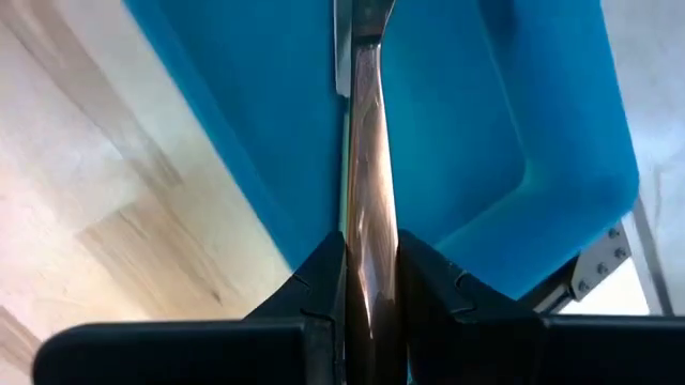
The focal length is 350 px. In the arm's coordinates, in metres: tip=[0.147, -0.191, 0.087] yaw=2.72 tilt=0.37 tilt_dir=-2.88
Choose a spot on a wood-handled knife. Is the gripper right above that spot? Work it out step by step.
Wood-handled knife: at (368, 183)
Going straight down, the gripper lands at: (310, 202)
Gap right in the picture ~ -0.006 m, after correcting for the viewing angle (in raw pixels, the point is right of the landing spot)
Gap up in the picture ~ 0.023 m
Picture right, in the arm's axes = (cos(yaw), sin(yaw)) = (cos(2.72), sin(2.72)) = (-0.912, 0.409)
Picture up, in the arm's axes = (-sin(yaw), cos(yaw)) = (-0.409, -0.912)
Move = gap right * picture right + gap up * picture up = -0.006 * (-0.912, 0.409) + 0.023 * (-0.409, -0.912) = (-0.004, -0.023) m
Goal = tip + move = (0.147, -0.191) + (-0.004, -0.023) = (0.143, -0.214) m
Length of the move = sqrt((-0.004)**2 + (-0.023)**2) = 0.023 m
Lined up (within 0.02 m)? 0.023 >= 0.02, so no
